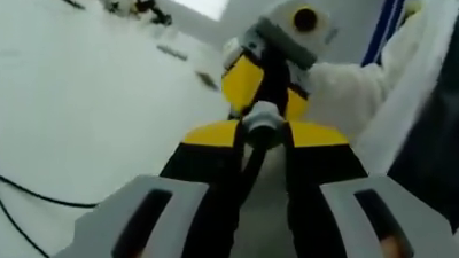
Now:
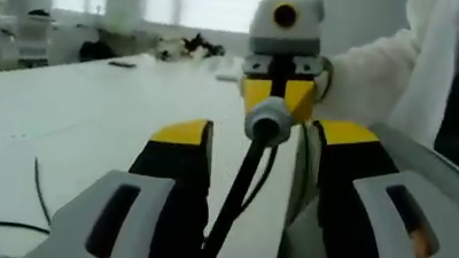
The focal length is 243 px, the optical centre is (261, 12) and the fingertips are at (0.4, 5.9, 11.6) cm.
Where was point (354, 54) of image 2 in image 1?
[325, 70]
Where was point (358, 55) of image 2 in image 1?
[330, 73]
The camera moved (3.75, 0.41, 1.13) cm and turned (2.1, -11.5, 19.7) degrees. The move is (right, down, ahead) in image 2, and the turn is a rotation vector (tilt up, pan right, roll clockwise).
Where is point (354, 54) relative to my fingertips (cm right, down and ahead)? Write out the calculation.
In image 1: (325, 70)
Lens distortion: too large to triangulate
Estimated depth ~ 33.9 cm
Right of the camera ~ 13.7 cm
Down from the camera ~ 6.2 cm
Offset = (right, down, depth) - fingertips = (13.7, 6.2, 33.9) - (0.4, 5.9, 11.6) = (13.3, 0.3, 22.3) cm
Is that point where the fingertips would close? no
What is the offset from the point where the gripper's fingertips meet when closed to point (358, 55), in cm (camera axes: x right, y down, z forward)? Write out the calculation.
In image 1: (330, 73)
Lens distortion: too large to triangulate
Estimated depth ~ 33.7 cm
Right of the camera ~ 14.4 cm
Down from the camera ~ 6.4 cm
Offset = (right, down, depth) - fingertips = (14.4, 6.4, 33.7) - (0.4, 5.9, 11.6) = (14.0, 0.5, 22.1) cm
Is that point where the fingertips would close? no
